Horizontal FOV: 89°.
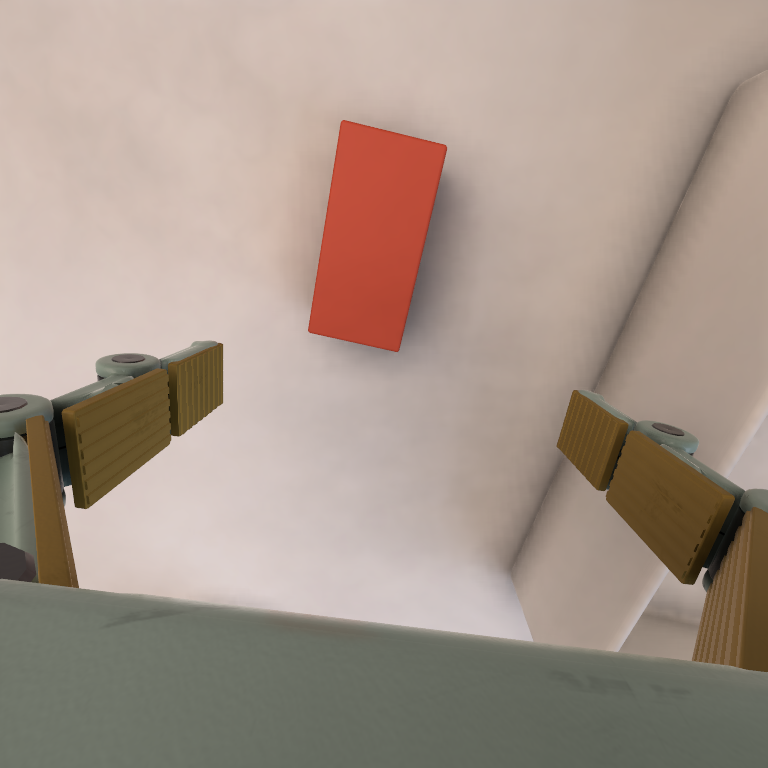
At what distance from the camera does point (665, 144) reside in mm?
260

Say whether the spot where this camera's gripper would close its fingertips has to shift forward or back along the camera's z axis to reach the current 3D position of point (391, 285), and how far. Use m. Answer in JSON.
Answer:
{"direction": "forward", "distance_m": 0.036}

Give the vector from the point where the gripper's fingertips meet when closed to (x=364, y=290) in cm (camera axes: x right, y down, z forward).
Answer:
(-1.8, -6.3, 3.8)

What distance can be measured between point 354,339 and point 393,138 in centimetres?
11.4

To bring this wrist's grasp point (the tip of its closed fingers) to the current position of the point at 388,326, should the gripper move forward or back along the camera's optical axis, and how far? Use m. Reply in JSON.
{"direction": "forward", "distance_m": 0.044}

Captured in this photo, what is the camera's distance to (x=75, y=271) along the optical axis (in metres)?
0.298

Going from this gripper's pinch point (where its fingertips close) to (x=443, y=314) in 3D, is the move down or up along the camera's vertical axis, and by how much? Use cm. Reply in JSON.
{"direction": "up", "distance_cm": 6.0}

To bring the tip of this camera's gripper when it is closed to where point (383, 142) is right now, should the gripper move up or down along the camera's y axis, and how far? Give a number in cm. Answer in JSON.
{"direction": "up", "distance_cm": 13.8}

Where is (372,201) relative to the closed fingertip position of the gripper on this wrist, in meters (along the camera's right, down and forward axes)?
(-0.012, -0.110, 0.022)

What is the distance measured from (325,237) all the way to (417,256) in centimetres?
5.5

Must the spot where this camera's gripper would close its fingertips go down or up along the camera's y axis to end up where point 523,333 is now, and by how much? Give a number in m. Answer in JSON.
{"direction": "up", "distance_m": 0.046}

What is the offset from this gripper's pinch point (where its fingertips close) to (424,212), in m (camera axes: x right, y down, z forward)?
(0.018, -0.104, 0.023)

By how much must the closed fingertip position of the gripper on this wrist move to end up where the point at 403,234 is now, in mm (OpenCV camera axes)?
(6, -93, 27)

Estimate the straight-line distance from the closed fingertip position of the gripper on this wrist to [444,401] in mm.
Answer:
131

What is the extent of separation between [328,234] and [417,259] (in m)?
0.054

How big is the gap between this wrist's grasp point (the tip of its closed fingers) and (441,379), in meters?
0.124

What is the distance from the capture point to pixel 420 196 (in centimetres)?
22.0

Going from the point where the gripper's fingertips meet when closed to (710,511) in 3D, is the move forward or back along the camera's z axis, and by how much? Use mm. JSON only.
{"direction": "back", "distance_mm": 88}

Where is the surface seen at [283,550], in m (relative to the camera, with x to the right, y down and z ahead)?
(-0.097, 0.161, 0.376)

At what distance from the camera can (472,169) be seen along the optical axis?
0.880ft
